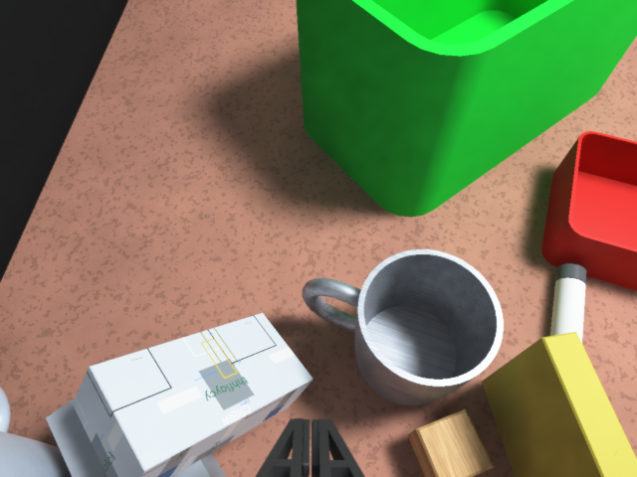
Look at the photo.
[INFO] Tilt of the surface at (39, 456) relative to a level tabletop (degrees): 88
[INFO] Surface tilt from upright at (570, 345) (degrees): 90
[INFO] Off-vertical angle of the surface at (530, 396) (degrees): 0
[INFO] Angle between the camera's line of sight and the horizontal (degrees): 60
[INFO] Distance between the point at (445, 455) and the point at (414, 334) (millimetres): 75
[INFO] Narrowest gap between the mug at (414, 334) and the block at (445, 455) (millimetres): 9
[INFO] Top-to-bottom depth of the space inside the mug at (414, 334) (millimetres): 68
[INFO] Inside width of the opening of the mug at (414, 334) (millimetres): 65
